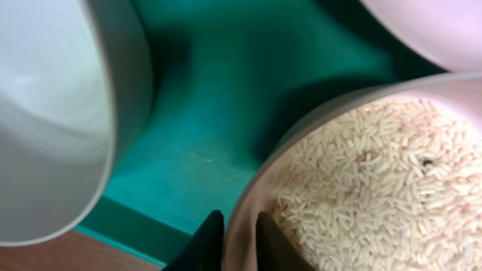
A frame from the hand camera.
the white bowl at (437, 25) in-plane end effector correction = 0.067m right; 0.070m up
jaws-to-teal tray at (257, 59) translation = 0.007m right; 0.058m up; 0.032m forward
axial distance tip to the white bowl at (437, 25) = 0.018m
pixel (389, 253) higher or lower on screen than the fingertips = lower
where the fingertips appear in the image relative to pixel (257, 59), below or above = below
